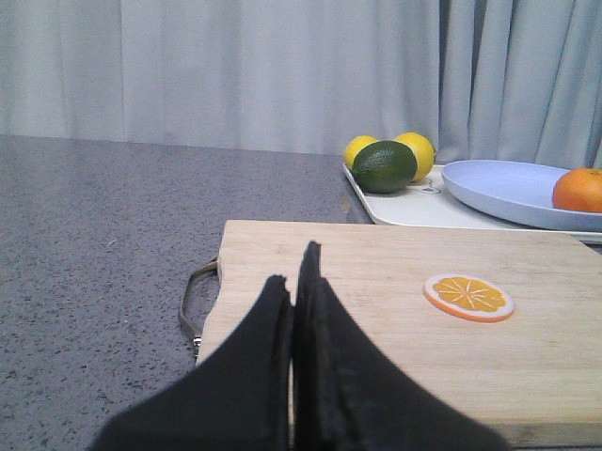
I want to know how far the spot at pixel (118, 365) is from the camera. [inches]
9.7 inches from the camera.
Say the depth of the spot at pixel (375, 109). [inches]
Estimated at 30.5 inches.
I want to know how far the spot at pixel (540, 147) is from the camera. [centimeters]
I'd estimate 81.9 centimeters.
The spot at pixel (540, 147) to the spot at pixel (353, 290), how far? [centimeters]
Roughly 65.7 centimeters in a straight line.
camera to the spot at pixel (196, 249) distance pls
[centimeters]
About 39.0 centimeters from the camera.
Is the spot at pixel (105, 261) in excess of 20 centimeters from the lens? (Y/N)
Y.
